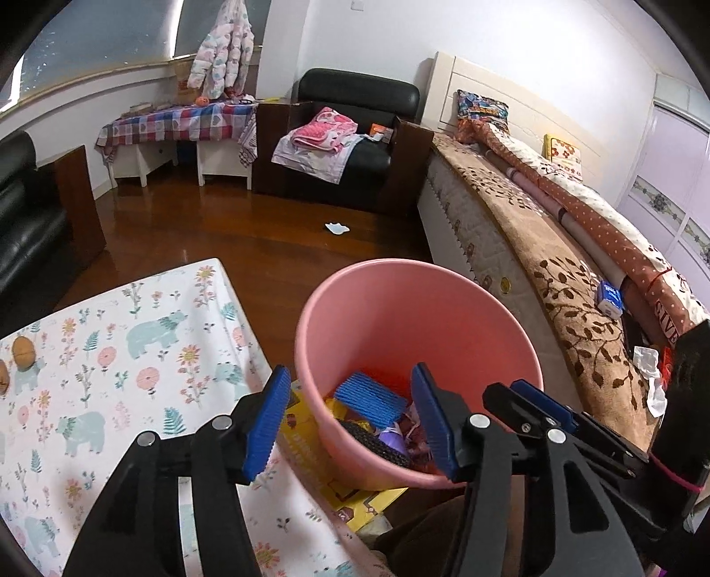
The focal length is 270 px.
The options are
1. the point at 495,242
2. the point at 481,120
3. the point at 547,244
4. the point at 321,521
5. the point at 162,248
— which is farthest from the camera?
the point at 481,120

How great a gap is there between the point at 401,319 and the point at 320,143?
113.7 centimetres

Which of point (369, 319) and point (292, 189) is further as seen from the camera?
point (292, 189)

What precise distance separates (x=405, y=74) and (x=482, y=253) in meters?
1.618

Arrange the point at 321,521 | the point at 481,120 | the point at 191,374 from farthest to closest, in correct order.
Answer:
the point at 481,120 → the point at 191,374 → the point at 321,521

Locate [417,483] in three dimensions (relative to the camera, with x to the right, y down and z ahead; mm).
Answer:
(38, 105, 130)

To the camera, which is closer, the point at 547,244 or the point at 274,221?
the point at 547,244

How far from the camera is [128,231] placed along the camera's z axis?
103.9cm

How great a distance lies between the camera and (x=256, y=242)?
1.129m

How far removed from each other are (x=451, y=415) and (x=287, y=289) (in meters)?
0.933

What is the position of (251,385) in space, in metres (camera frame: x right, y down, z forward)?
(-0.082, 0.068, 0.204)

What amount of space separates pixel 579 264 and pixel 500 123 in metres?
1.439

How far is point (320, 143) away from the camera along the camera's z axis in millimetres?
1137

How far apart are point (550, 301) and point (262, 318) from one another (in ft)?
2.614

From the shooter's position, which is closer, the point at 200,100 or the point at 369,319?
the point at 369,319

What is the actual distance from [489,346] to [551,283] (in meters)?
0.252

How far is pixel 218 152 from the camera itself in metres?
1.287

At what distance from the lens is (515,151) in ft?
2.929

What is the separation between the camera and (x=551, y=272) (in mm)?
413

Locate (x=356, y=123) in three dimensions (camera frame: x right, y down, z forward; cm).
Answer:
(2.0, -104.5, 136.6)

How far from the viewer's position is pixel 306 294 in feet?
3.169

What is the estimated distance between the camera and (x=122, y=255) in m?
0.914

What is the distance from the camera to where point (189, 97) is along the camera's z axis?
1.151 m
